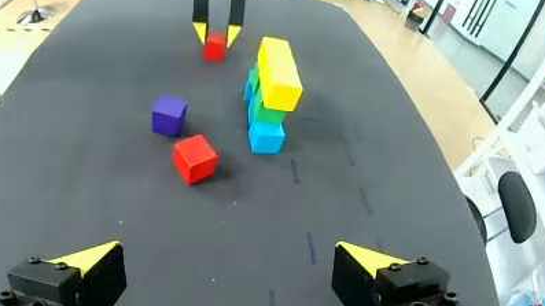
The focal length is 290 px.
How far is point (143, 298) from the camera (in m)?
0.196
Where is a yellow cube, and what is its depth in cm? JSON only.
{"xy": [277, 72], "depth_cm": 27.4}
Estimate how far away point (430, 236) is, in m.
0.289
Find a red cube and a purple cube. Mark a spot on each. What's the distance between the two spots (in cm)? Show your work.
Red cube: at (195, 158), depth ≈ 26.1 cm
Purple cube: at (168, 117), depth ≈ 29.0 cm
Offset across the image ≈ 5.2 cm
Depth offset = 29.0 - 26.1 = 2.9 cm
Distance = sqrt(offset across the image^2 + depth offset^2) = sqrt(5.2^2 + 2.9^2) = 6.0 cm
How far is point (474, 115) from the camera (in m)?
2.266
